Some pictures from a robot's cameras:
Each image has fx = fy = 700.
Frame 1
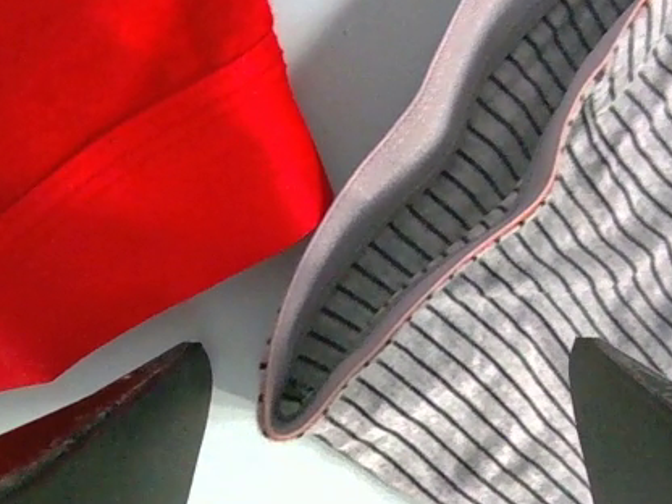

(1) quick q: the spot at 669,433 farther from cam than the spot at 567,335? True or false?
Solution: False
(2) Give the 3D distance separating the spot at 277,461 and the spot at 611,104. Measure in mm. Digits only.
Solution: 124
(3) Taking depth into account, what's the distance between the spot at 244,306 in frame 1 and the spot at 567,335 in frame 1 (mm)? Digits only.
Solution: 95
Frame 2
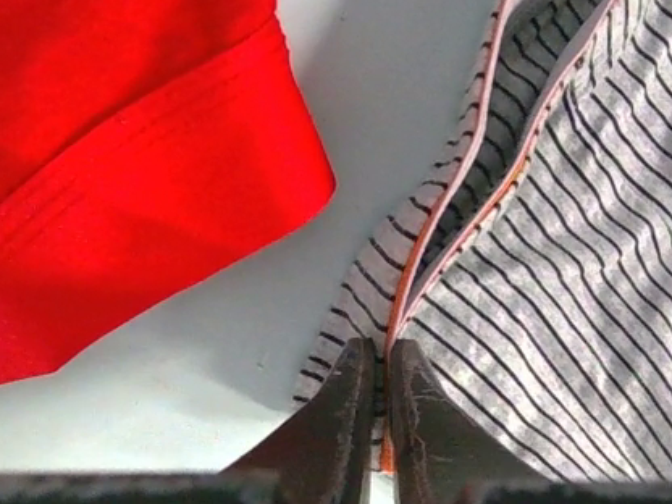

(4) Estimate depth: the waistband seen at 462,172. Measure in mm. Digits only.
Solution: 155
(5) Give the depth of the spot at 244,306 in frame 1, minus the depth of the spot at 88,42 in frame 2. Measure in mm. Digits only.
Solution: 48
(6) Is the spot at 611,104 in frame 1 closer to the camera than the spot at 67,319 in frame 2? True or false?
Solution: False
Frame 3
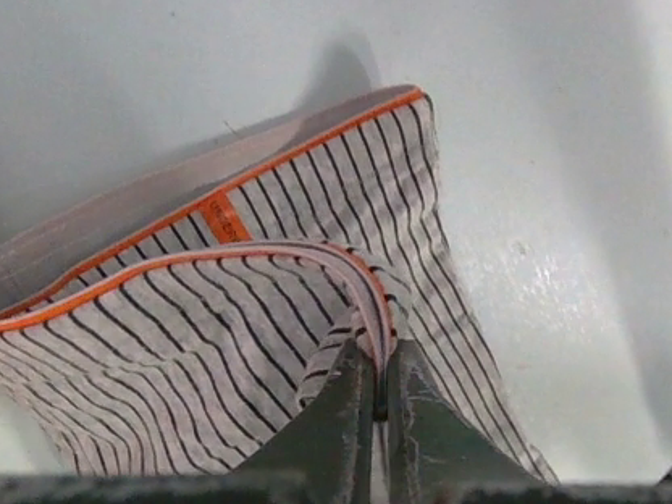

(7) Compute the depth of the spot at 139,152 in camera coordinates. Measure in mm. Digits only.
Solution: 215
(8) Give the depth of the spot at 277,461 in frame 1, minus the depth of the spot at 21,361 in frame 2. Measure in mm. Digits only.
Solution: 45
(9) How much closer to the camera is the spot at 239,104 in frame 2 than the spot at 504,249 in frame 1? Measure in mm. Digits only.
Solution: 49
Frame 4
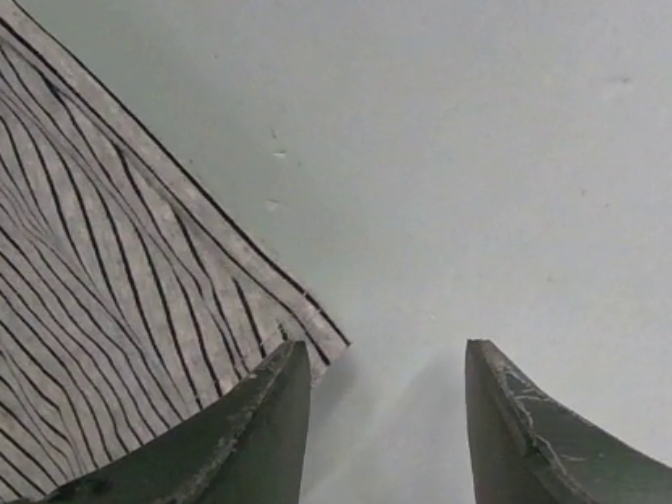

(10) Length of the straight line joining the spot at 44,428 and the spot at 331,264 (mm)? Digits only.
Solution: 129
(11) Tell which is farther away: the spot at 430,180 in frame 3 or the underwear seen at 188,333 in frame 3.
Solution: spot at 430,180 in frame 3
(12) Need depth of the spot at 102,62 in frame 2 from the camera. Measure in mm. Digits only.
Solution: 111
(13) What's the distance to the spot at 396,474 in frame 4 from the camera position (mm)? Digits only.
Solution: 188
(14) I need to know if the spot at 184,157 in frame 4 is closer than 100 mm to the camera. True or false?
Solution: False
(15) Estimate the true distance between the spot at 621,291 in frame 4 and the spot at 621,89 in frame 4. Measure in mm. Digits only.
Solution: 44
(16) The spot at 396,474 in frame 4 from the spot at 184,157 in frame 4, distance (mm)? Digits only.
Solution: 102
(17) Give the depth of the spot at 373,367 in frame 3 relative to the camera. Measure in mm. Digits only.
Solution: 125
